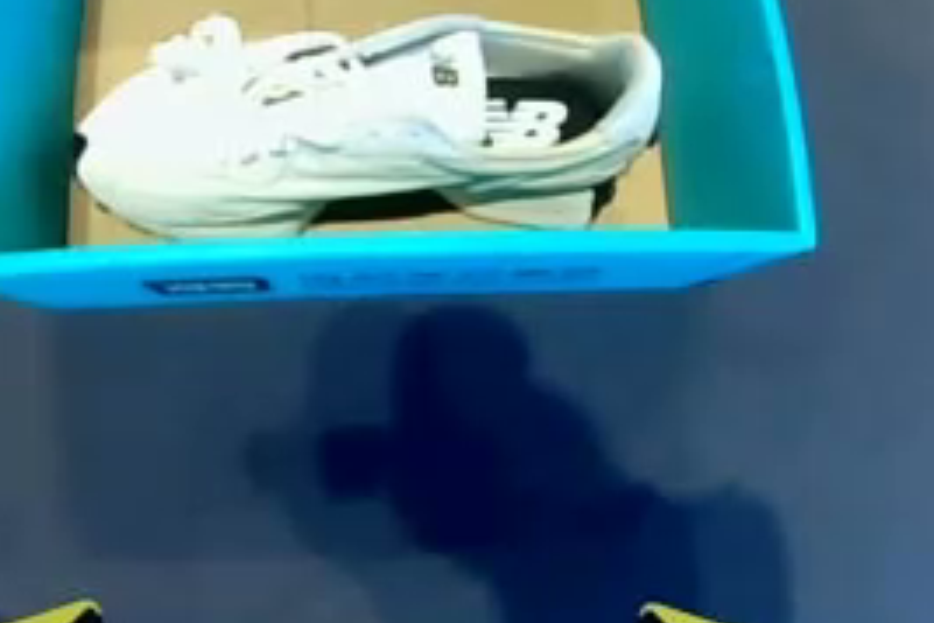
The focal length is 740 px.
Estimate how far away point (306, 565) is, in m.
0.40
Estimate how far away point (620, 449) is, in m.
0.41
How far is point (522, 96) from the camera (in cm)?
36.4
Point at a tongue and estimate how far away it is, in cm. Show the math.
Position in the image: (439, 82)
Edge pixels: (369, 87), (484, 87)
Size in pixels = 484 - 369 = 115 px
True size: about 4.9 cm
Distance = focal length * true size / size in pixels = 740 * 4.9 / 115 = 31.5 cm
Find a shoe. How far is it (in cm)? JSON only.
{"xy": [236, 138], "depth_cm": 31.9}
